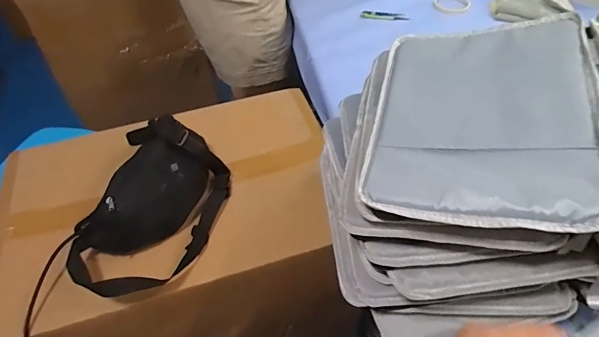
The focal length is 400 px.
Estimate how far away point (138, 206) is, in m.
0.55
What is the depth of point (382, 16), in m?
1.01
